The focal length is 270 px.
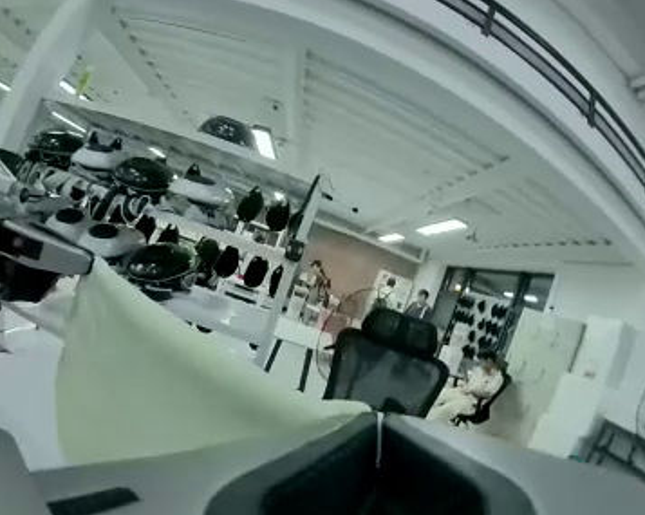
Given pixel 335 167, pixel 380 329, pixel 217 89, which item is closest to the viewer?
pixel 380 329

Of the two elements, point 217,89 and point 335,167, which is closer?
point 217,89

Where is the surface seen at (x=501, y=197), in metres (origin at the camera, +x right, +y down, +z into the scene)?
(1.982, -0.722, 2.635)

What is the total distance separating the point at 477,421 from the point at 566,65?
3794 millimetres

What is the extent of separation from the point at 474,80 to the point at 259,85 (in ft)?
6.717

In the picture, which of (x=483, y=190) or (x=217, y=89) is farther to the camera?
(x=217, y=89)

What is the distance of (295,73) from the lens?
193.9 cm

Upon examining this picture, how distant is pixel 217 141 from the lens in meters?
1.326

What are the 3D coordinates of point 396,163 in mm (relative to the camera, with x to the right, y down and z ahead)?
(831, -1111, 3027)

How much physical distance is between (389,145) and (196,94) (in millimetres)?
2474

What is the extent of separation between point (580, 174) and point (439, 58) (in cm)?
130.4

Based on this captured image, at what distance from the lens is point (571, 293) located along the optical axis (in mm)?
2483

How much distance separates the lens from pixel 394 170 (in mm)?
3211

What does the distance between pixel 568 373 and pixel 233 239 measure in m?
3.141

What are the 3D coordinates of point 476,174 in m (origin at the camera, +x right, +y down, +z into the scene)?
(1.512, -0.877, 2.423)

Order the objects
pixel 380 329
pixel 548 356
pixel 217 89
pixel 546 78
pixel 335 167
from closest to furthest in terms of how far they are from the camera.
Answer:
pixel 380 329, pixel 546 78, pixel 548 356, pixel 217 89, pixel 335 167

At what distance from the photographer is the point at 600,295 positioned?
6.816ft

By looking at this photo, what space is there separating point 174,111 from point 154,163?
10.211 feet

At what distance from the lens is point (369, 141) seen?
2.812 meters

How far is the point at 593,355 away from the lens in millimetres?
1743

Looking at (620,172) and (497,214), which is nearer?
(620,172)

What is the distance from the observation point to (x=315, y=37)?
135.6cm

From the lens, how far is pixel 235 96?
2.913 meters
